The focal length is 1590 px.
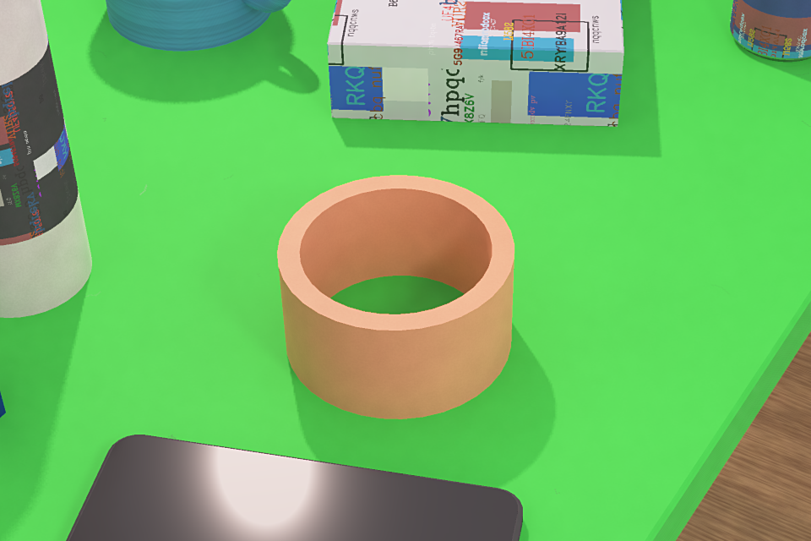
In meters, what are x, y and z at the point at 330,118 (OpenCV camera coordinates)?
(-0.036, -0.074, 0.772)

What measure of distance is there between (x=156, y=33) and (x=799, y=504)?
1109 mm

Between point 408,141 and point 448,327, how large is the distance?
0.182 m

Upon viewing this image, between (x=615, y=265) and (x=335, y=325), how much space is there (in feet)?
0.493

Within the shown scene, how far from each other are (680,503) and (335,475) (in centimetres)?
13.0

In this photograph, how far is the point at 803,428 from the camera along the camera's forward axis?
1784 mm

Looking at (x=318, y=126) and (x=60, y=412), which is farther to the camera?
(x=318, y=126)

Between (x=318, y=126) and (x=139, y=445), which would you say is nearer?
(x=139, y=445)

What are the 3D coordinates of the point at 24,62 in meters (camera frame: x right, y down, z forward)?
(-0.144, -0.079, 0.600)

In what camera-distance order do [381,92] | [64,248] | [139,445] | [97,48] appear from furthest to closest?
[97,48], [381,92], [64,248], [139,445]

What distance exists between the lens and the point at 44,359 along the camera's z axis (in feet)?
2.135

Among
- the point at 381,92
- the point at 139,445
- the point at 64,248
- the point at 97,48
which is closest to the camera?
the point at 139,445

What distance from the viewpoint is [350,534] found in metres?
0.569

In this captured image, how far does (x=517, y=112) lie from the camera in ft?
2.496

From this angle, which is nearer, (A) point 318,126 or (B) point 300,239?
(B) point 300,239

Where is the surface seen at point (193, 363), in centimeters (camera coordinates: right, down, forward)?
(-8.6, 3.8, 64.8)

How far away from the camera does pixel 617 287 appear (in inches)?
26.65

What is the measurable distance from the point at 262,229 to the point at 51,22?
0.699ft

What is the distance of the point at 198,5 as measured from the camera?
2.632 feet

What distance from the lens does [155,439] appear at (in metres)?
0.605

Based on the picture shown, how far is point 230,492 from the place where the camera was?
58.5 centimetres

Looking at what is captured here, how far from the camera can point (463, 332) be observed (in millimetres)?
601

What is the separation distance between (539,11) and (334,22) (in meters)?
0.098
